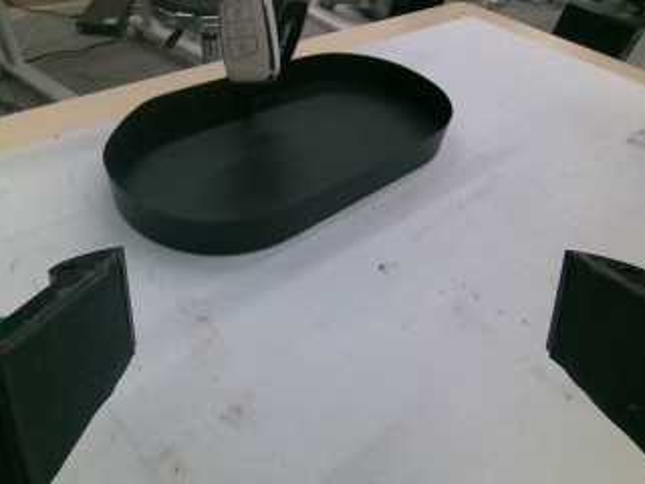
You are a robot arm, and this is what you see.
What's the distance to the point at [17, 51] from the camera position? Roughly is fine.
56 inches
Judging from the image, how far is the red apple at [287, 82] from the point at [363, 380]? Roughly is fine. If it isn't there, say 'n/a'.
n/a
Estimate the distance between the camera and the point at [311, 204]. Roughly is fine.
11 inches
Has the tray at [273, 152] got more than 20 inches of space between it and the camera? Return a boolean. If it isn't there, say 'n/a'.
false
